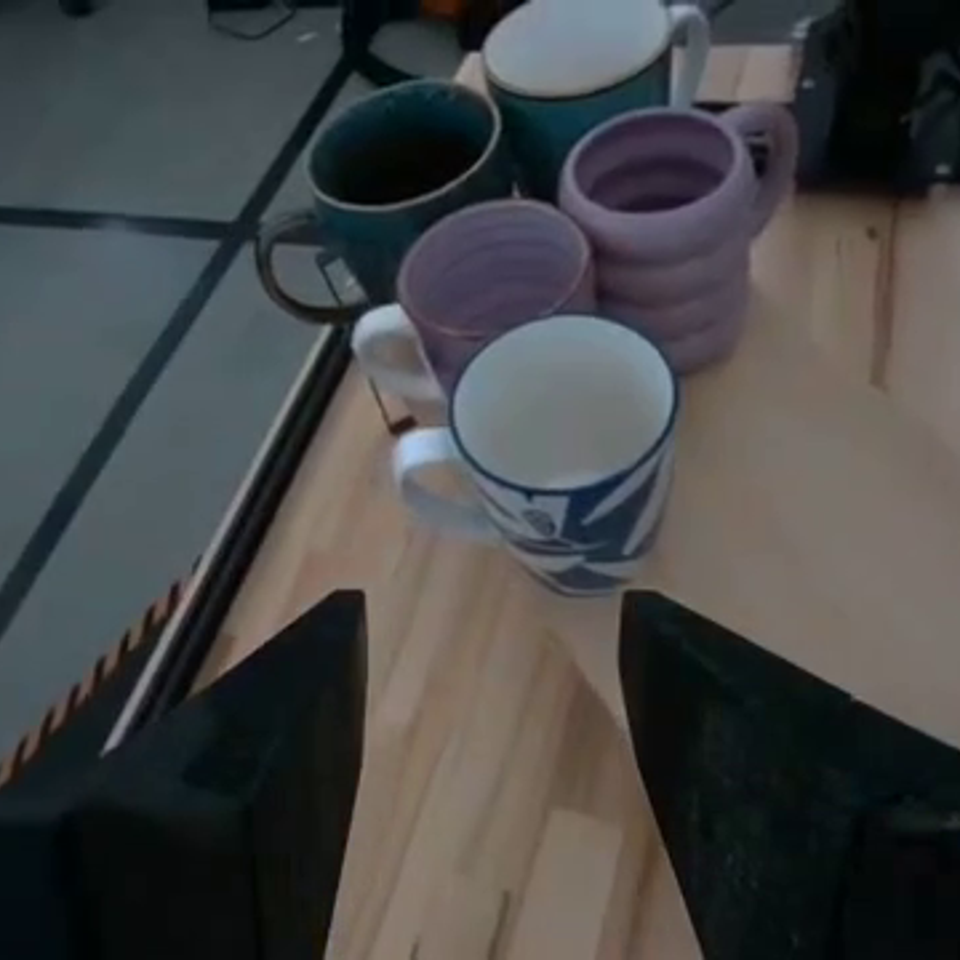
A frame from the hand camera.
Measured sideways from the fingers, the position of the dark mug at <401, 166> is 3 centimeters to the left.
The in-plane displacement between the gripper axis and the white-and-teal mug at <582, 62> amounts to 6 centimeters to the right and 11 centimeters up.
In the eye-in-hand camera, the up/down gap between the gripper's aim and the dark mug at <401, 166> is 6 centimeters up.
